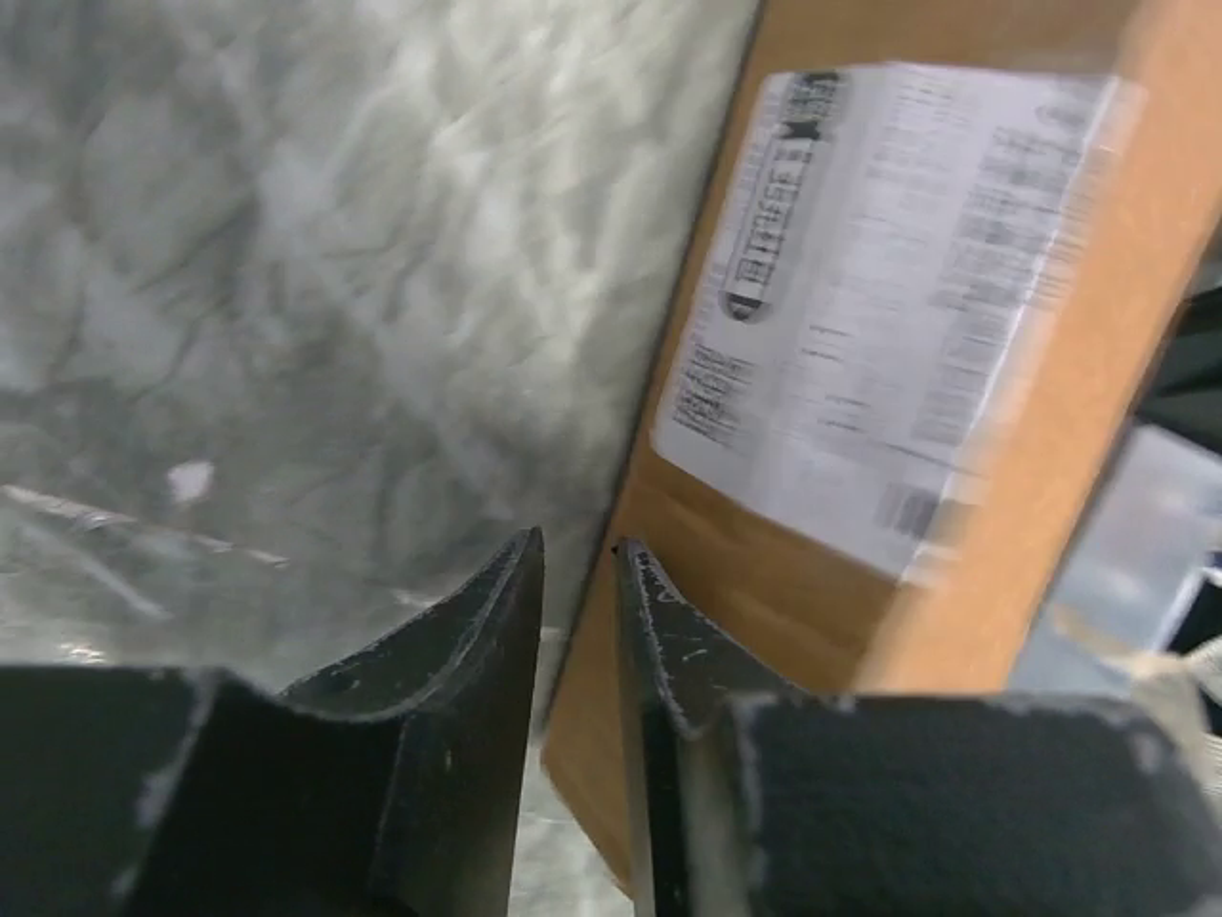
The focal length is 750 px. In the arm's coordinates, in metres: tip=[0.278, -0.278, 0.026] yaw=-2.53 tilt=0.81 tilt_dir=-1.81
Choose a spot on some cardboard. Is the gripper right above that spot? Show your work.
Cardboard: pixel (833, 625)
Where the gripper would land: (541, 526)
Offset right in the image ≈ 0.017 m
Offset up in the image ≈ 0.003 m
Image right, in the arm's axes = (cos(yaw), sin(yaw)) = (cos(-2.53), sin(-2.53)) = (-0.819, -0.574)
Image up, in the arm's axes = (-sin(yaw), cos(yaw)) = (0.574, -0.819)
Move = offset right × image right + offset up × image up = 0.017 × (-0.819, -0.574) + 0.003 × (0.574, -0.819) = (-0.012, -0.012) m
Goal = tip + move = (0.278, -0.278) + (-0.012, -0.012) = (0.266, -0.290) m
Distance to move = √((-0.012)² + (-0.012)²) = 0.017 m
Lined up (within 0.02 m)? 0.017 < 0.02, so yes
